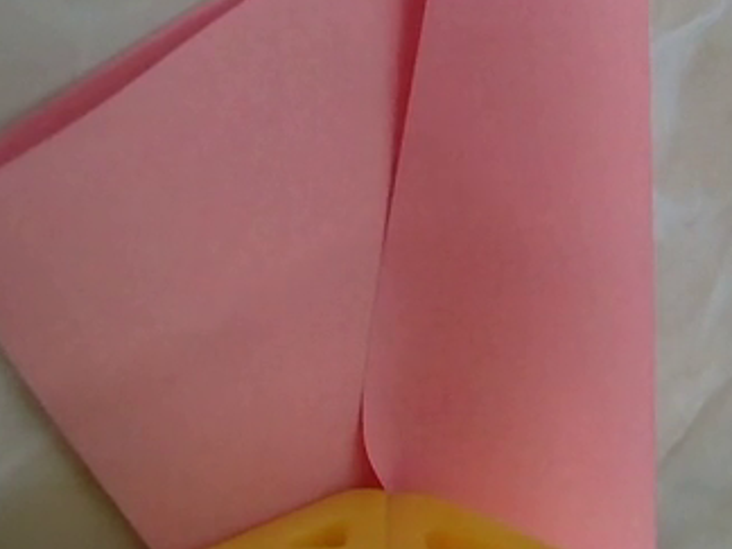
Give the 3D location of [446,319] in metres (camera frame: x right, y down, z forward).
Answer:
(0.008, 0.004, 0.088)

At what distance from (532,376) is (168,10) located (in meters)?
0.05

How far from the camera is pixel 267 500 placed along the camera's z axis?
84 mm

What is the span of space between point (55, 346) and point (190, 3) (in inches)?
1.07

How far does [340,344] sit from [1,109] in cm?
3.7

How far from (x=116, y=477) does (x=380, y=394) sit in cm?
2.7

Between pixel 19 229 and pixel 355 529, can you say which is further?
pixel 355 529

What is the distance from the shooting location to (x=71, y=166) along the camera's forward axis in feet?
0.21

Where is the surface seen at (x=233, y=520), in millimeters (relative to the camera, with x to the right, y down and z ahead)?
(-12, 22, 82)

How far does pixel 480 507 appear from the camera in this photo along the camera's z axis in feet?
0.31

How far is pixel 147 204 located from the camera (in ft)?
0.22

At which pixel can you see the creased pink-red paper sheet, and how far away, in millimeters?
(215,254), 73 millimeters

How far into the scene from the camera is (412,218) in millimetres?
84

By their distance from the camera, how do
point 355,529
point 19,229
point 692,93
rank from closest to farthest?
1. point 19,229
2. point 355,529
3. point 692,93

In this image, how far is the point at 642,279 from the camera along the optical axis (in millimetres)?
100

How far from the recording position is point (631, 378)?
0.333 ft

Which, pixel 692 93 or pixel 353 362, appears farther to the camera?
pixel 692 93

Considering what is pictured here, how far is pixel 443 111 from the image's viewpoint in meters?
0.08
